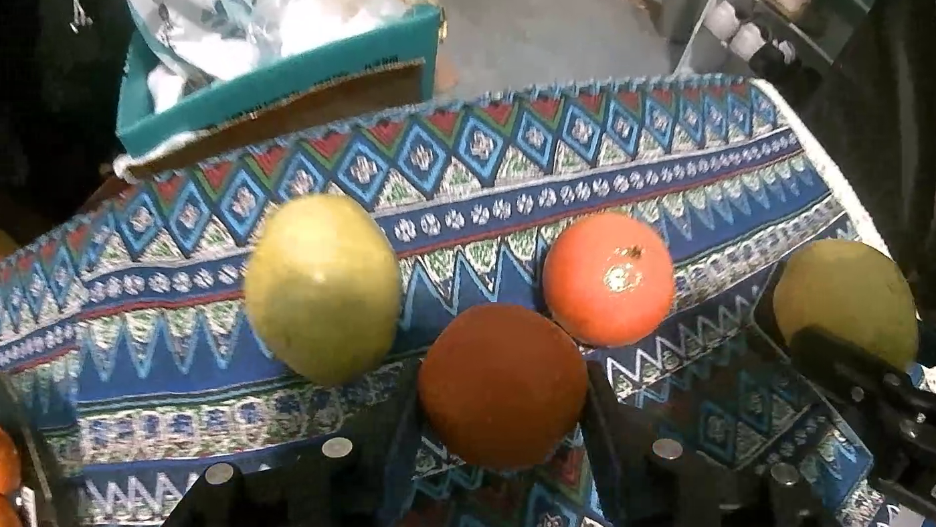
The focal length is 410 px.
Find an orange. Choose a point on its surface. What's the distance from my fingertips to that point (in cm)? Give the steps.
Where the fingertips would meet: at (498, 370), depth ≈ 13.1 cm
Orange: at (503, 381), depth ≈ 9.2 cm
Forward = object depth − fingertip depth = 9.2 − 13.1 = -3.9 cm
Right of the fingertips ≈ 0.1 cm
Down from the fingertips ≈ -0.8 cm
Distance = √(forward² + right² + down²) = √((-3.9)² + 0.1² + (-0.8)²) = 4.0 cm
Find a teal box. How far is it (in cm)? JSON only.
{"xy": [407, 39], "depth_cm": 36.3}
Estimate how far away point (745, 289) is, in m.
0.242
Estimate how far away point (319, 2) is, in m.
0.331
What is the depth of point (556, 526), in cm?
16.2
